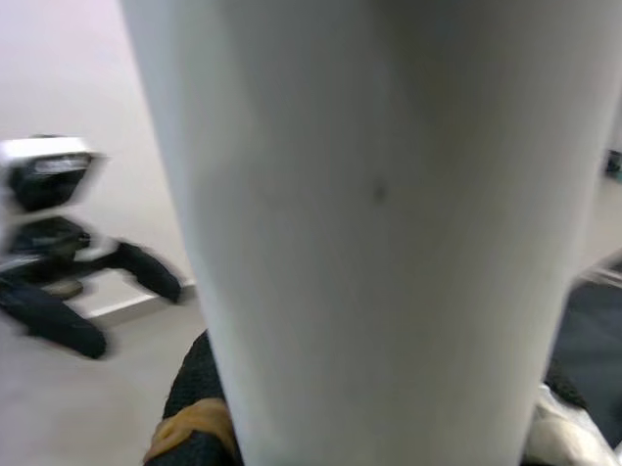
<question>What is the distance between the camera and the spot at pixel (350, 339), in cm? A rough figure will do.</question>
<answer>Roughly 6cm.</answer>
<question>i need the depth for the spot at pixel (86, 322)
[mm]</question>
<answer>It's roughly 238mm from the lens.</answer>
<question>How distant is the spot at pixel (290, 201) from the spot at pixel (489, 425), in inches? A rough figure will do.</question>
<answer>About 2in, straight-line.</answer>
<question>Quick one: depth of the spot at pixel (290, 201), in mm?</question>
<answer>Close to 49mm.</answer>
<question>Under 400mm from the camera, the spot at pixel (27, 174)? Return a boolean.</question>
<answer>true</answer>
